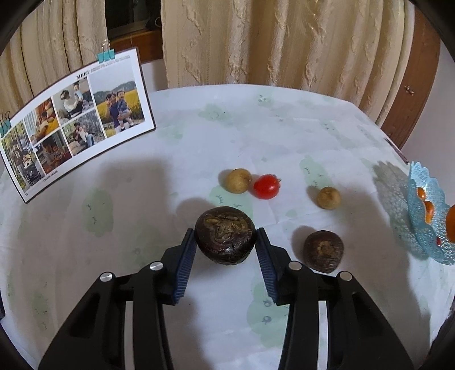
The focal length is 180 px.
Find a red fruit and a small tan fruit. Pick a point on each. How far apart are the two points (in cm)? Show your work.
Red fruit: pixel (266, 188), depth ≈ 17.3 cm
Small tan fruit: pixel (239, 179), depth ≈ 17.6 cm
Offset in the image plane ≈ 2.9 cm
Depth offset = 17.6 - 17.3 = 0.3 cm
Distance = √(offset in the image plane² + depth offset²) = √(2.9² + 0.3²) = 2.9 cm
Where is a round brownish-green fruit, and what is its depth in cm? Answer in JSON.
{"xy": [225, 233], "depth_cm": 10.7}
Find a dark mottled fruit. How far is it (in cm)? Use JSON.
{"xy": [323, 248], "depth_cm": 13.0}
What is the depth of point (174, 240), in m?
0.152
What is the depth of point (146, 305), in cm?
5.1
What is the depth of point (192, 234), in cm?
11.2
